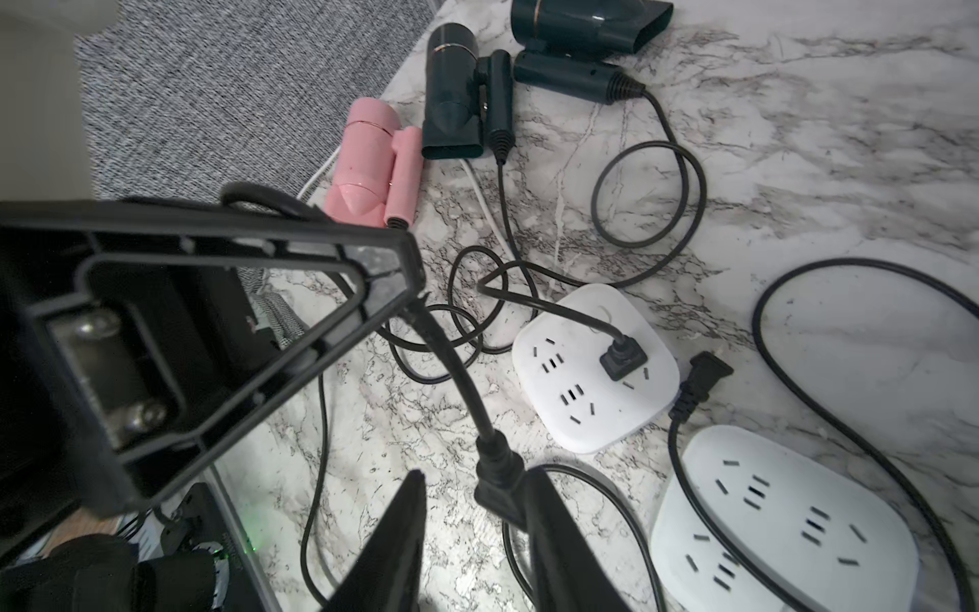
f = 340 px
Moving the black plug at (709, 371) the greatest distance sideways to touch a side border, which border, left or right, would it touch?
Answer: left
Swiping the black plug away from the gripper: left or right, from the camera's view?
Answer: right
